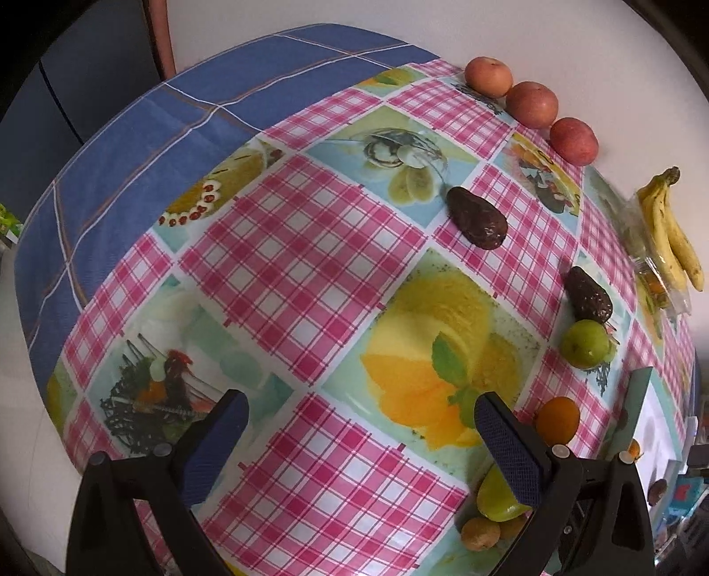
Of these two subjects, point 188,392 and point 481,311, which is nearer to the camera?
point 188,392

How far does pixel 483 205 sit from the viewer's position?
6.27 inches

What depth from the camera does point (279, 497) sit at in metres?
0.121

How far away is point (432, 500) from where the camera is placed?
0.131 m

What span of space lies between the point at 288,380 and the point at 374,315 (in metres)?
0.062

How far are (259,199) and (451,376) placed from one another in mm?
173

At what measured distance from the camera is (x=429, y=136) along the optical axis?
21.1 centimetres

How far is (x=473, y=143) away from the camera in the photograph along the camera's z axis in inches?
8.49

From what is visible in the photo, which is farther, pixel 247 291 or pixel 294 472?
pixel 247 291

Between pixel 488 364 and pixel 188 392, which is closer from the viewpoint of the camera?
pixel 188 392

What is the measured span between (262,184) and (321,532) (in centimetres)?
23.1

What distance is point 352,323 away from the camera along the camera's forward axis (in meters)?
0.155

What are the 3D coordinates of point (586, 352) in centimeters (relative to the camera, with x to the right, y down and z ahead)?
(16.2, 2.9, 14.4)

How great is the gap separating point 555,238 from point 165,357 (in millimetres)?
322

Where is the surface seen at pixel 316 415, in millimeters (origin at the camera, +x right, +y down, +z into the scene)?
(-23, 56, 139)

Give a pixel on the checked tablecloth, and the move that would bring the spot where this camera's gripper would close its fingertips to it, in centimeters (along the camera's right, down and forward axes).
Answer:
(284, 248), offset (-4.6, -7.4, 3.2)

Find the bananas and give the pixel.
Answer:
(674, 235)

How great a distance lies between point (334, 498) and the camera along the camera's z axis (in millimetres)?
126

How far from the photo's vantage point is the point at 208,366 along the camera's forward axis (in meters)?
0.137
